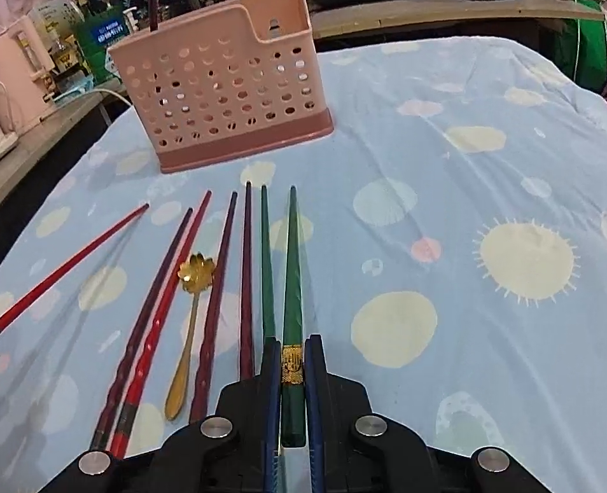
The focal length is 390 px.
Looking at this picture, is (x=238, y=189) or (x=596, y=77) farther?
(x=596, y=77)

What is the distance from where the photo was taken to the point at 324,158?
0.334m

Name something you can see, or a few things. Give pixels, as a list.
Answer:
- green chopstick (291,296)

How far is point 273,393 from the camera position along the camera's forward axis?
0.289 ft

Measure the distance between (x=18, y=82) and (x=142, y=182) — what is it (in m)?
0.578

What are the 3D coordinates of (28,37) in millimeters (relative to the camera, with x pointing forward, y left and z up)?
(601, 583, 450)

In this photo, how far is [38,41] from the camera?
61.8cm

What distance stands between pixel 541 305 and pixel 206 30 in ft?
1.035

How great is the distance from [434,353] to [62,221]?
0.397 metres

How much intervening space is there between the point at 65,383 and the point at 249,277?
0.148 m

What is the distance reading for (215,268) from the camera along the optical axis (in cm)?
26.2

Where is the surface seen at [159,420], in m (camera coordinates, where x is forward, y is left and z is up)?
(0.188, 0.078, -0.094)

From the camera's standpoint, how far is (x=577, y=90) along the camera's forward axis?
1.120 ft

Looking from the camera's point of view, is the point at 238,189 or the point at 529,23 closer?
the point at 238,189

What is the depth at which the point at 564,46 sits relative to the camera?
27.18 inches

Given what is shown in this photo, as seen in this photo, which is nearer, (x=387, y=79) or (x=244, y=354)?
(x=244, y=354)

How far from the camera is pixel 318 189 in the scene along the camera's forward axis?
0.990 ft

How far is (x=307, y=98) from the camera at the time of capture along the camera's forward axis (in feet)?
1.140
